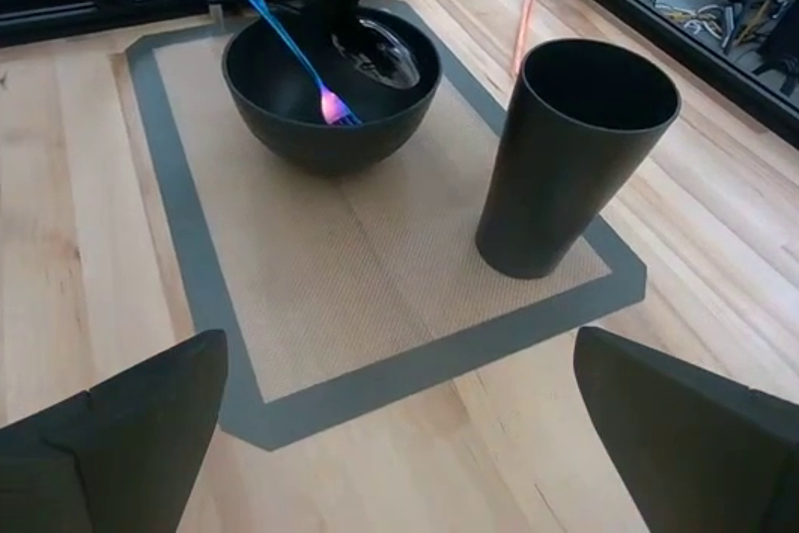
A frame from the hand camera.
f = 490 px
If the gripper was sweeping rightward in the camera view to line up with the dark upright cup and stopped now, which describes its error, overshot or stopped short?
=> stopped short
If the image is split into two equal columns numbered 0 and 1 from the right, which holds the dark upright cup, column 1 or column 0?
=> column 0
